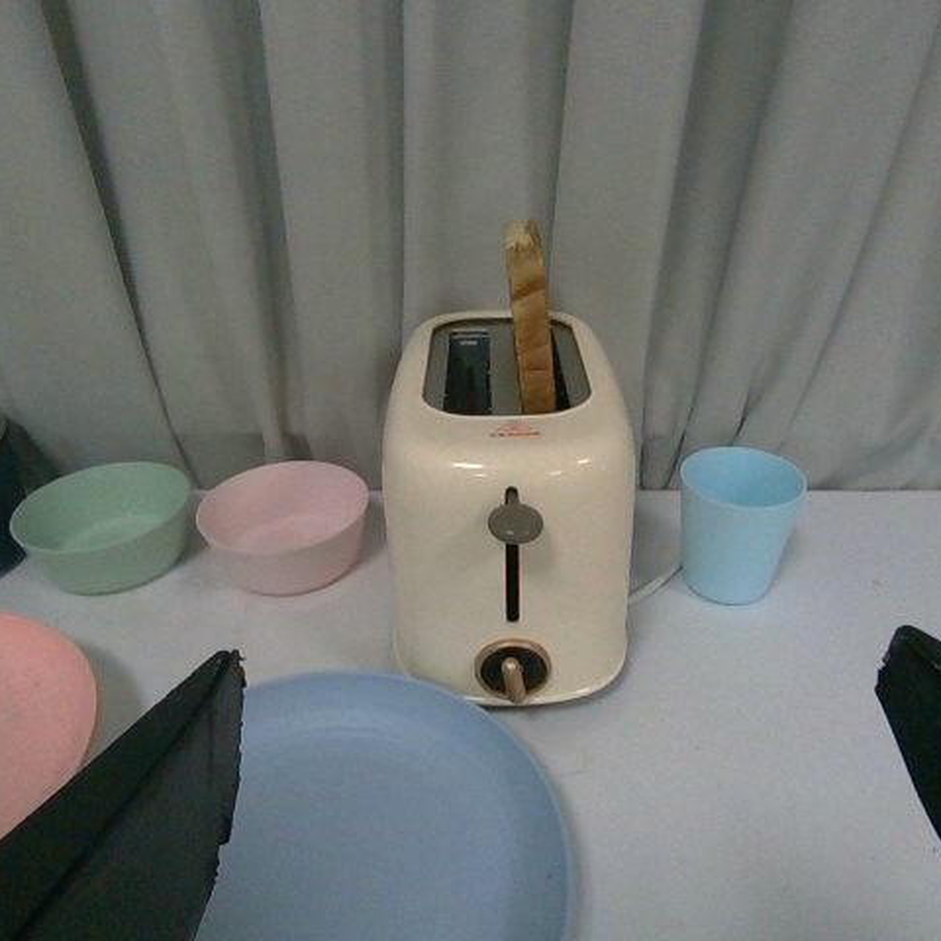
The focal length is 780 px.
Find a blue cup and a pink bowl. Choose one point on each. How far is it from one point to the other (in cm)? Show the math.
Blue cup: at (742, 522), depth ≈ 46.5 cm
Pink bowl: at (285, 526), depth ≈ 59.3 cm
Gap in the image plane ≈ 30.2 cm
Depth gap = 59.3 − 46.5 = 12.8 cm
Straight-line distance = √(gap in the image plane² + depth gap²) = √(30.2² + 12.8²) = 32.8 cm
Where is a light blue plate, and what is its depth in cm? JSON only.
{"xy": [391, 804], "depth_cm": 38.0}
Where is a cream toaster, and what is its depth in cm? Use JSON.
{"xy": [510, 510], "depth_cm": 35.1}
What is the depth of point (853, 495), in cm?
62.0
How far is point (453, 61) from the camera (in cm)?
44.9
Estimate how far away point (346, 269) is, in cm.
50.8
